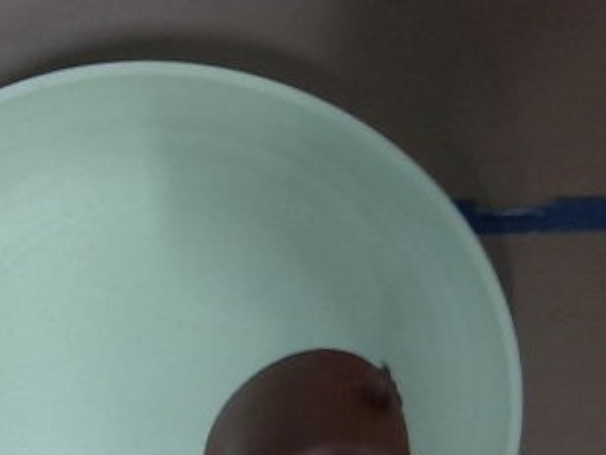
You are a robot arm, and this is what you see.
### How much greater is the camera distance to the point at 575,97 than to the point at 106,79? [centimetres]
3.8

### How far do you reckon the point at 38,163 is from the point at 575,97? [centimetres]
14.9

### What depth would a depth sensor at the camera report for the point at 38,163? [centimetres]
24.0

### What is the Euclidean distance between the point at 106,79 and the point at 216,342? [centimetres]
8.5

